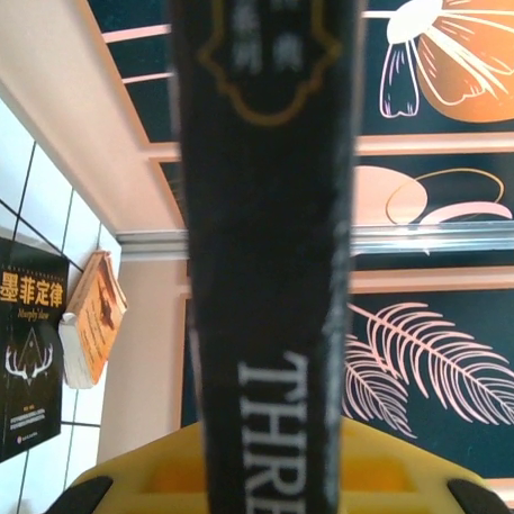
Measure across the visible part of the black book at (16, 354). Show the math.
Physical size ≈ 20.6 cm
Edge pixels: (9, 456), (24, 246)
Size in pixels = √((24 − 9)² + (456 − 246)²) = 211 px
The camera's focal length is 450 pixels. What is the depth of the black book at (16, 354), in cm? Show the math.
Depth = focal length × physical size / size in pixels = 450 × 20.6 / 211 = 43.9 cm
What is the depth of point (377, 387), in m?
0.744
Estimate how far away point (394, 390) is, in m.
0.740
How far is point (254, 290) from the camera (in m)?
0.045
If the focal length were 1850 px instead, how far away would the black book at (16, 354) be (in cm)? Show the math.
Depth = focal length × physical size / size in pixels = 1850 × 20.6 / 211 = 180.6 cm
